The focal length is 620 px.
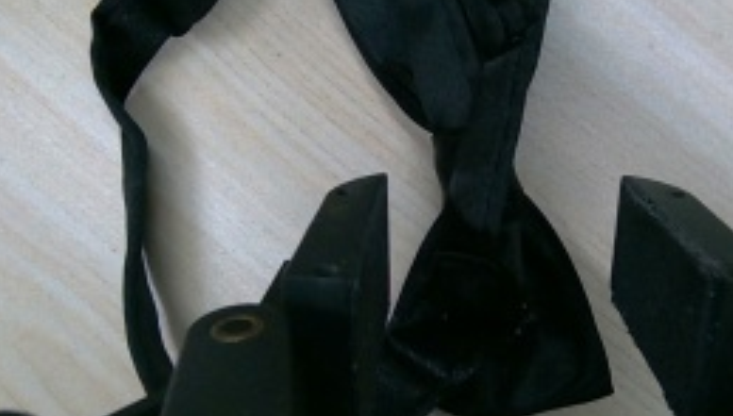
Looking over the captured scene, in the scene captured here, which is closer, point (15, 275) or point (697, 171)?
point (697, 171)

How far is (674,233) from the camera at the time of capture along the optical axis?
0.242 ft

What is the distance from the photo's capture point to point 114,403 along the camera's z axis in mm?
145

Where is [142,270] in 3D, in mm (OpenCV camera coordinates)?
(-48, 13, 142)

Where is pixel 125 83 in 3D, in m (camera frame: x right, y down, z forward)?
(-0.053, -0.028, 0.145)

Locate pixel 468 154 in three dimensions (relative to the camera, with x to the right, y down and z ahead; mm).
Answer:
(16, -8, 93)

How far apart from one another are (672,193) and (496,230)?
0.087ft

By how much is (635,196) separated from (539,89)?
0.05 metres

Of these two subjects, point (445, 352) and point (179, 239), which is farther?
point (179, 239)

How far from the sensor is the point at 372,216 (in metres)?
0.09

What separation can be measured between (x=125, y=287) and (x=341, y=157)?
5.4cm

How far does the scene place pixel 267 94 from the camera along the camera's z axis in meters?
0.14

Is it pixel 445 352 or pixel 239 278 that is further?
pixel 239 278

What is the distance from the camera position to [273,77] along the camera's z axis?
141mm

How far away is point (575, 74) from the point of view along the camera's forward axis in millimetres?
129

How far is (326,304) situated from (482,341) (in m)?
0.04

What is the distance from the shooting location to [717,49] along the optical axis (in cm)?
12.4

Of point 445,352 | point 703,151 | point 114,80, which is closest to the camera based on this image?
point 445,352

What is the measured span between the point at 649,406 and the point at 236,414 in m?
0.10

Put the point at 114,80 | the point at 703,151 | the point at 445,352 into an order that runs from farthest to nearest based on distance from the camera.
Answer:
the point at 114,80 > the point at 703,151 > the point at 445,352

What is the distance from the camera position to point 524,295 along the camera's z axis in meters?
0.10

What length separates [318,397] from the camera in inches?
2.89
